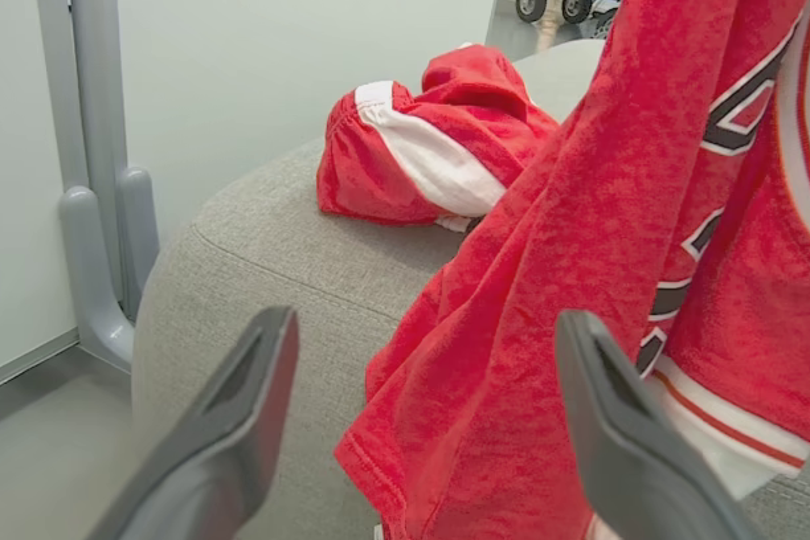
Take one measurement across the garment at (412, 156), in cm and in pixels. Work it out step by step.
Actual span ≈ 13.1 cm
Opposite edges: (342, 213), (517, 74)
Span in pixels = √((517 - 342)² + (213 - 74)²) = 223 px
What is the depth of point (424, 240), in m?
0.38
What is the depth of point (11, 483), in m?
0.57
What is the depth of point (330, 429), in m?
0.35
